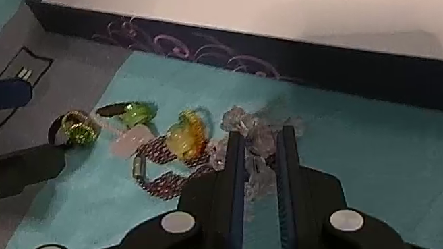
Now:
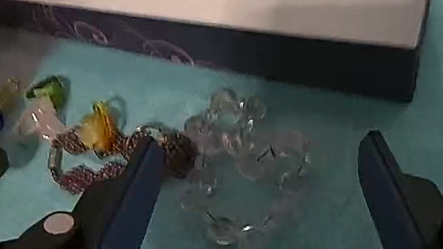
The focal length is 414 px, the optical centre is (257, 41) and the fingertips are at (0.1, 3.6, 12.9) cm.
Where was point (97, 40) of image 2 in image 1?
[177, 53]
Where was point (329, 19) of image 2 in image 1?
[404, 38]
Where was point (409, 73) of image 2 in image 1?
out of view
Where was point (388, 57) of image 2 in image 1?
out of view
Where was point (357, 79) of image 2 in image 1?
[438, 93]
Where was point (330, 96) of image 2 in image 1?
[409, 110]
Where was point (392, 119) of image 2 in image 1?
out of view
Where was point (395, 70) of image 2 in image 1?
out of view
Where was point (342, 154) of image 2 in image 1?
[422, 162]
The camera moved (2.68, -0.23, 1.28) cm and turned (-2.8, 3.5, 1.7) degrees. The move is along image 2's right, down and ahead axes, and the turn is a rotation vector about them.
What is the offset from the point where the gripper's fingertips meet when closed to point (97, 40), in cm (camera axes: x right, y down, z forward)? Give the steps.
Match in image 1: (177, 53)
Lens distortion: too large to triangulate
Estimated depth ≈ 20.3 cm
Right of the camera ≈ -8.3 cm
Down from the camera ≈ -0.1 cm
From the fingertips = (right, down, depth) − fingertips = (-8.3, -0.1, 20.3) − (0.1, 3.6, 12.9) = (-8.4, -3.7, 7.4) cm
Would closing now pinch that exact spot? no
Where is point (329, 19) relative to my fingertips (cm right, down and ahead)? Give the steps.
Match in image 1: (404, 38)
Lens distortion: too large to triangulate
Estimated depth ≈ 18.3 cm
Right of the camera = (x − centre x) × depth / focal length = (329 − 257) × 18.3 / 414 = 3.2 cm
Down from the camera = (y − centre y) × depth / focal length = (19 − 41) × 18.3 / 414 = -1.0 cm
From the fingertips = (right, down, depth) − fingertips = (3.2, -1.0, 18.3) − (0.1, 3.6, 12.9) = (3.1, -4.6, 5.4) cm
Would closing now pinch that exact spot? no
